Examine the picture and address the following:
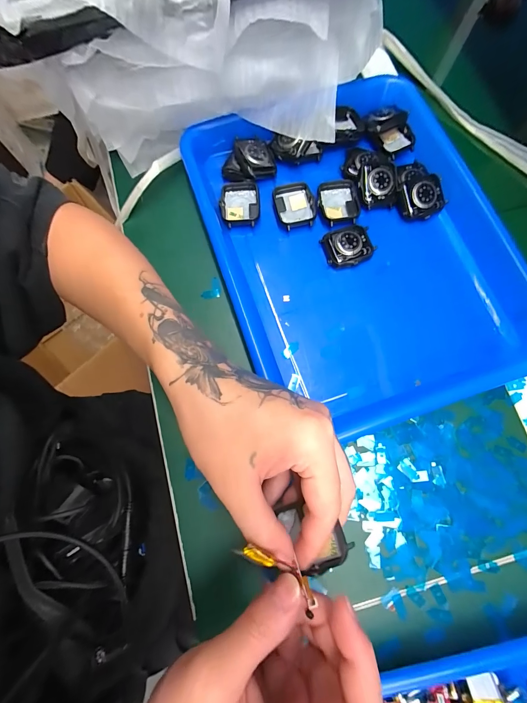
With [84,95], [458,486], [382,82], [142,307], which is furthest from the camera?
[382,82]

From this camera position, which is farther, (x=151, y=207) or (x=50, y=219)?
(x=151, y=207)

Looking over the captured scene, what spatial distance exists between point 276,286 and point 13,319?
243 millimetres

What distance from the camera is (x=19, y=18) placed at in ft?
0.732

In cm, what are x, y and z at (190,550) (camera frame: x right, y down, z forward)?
(-5.7, 15.9, 23.4)

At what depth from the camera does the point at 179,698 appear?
0.439 ft

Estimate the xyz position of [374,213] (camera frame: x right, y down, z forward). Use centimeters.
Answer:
(11.1, -13.6, 30.9)

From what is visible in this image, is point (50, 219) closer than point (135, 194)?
Yes

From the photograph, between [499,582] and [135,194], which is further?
[135,194]

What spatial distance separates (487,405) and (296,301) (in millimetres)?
190

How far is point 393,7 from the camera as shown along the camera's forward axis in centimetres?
65.4

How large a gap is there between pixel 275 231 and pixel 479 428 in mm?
257

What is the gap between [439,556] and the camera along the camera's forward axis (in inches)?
8.85

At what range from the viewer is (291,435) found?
149 mm

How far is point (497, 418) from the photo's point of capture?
253 millimetres

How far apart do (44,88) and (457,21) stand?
121.1 centimetres

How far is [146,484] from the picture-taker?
0.351 meters

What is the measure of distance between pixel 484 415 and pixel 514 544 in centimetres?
10.0

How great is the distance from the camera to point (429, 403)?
23.3 centimetres

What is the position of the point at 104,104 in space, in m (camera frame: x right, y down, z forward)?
(-0.138, -0.214, 0.283)

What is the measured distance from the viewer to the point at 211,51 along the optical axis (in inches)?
10.19

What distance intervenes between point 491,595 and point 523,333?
20.9 cm

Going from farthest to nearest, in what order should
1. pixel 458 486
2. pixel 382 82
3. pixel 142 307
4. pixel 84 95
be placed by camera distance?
1. pixel 382 82
2. pixel 84 95
3. pixel 458 486
4. pixel 142 307
